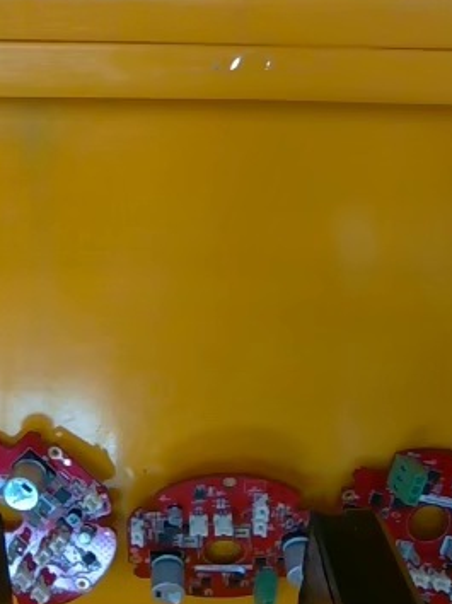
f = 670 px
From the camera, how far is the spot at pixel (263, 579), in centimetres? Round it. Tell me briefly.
The depth of the spot at pixel (263, 579) is 34 cm.
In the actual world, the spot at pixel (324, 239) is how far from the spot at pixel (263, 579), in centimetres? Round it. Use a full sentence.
As the crow flies, the spot at pixel (324, 239) to the spot at pixel (263, 579) is 17 cm.
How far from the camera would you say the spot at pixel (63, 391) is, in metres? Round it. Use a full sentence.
Looking through the camera, the spot at pixel (63, 391) is about 0.29 m away.
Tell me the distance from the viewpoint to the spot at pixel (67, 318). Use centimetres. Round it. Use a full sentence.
Relative to the camera, the spot at pixel (67, 318) sits at a depth of 28 cm.
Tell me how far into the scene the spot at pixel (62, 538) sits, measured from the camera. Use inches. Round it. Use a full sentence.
From the viewpoint of this photo, the spot at pixel (62, 538) is 12 in away.
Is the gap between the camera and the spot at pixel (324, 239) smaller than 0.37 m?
Yes.
